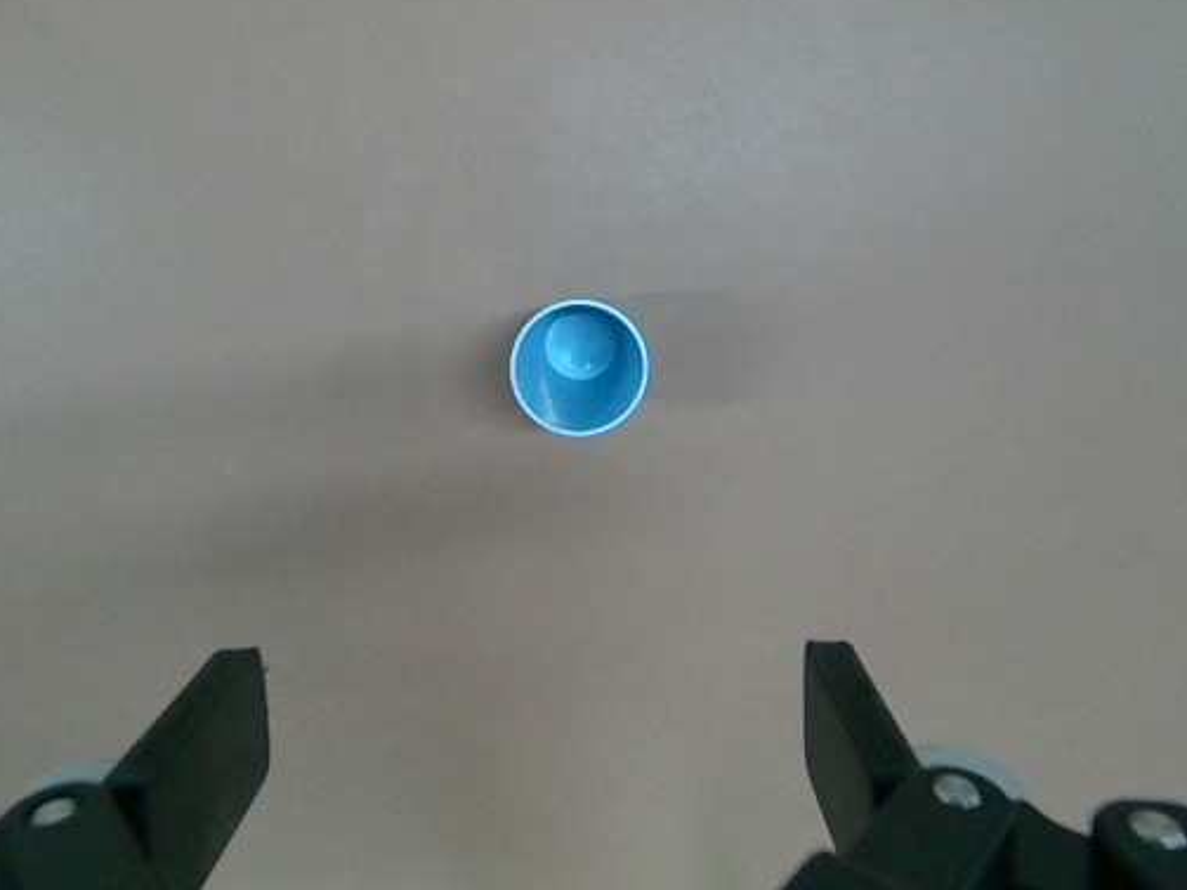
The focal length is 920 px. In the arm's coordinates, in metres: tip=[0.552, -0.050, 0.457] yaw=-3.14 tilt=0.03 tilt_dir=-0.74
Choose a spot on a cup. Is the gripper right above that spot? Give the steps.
Cup: at (576, 357)
Where the gripper would land: (586, 352)
Offset right in the image ≈ -0.006 m
Offset up in the image ≈ -0.004 m
Image right, in the arm's axes = (cos(yaw), sin(yaw)) = (cos(-3.14), sin(-3.14)) = (-1.000, -0.002)
Image up, in the arm's axes = (-sin(yaw), cos(yaw)) = (0.002, -1.000)
Move = offset right × image right + offset up × image up = -0.006 × (-1.000, -0.002) + (-0.004) × (0.002, -1.000) = (0.006, 0.004) m
Target = tip + move = (0.552, -0.050) + (0.006, 0.004) = (0.558, -0.046) m
Length of the move = √(0.006² + 0.004²) = 0.007 m
Lined up (within 0.02 m)? 0.007 < 0.02, so yes
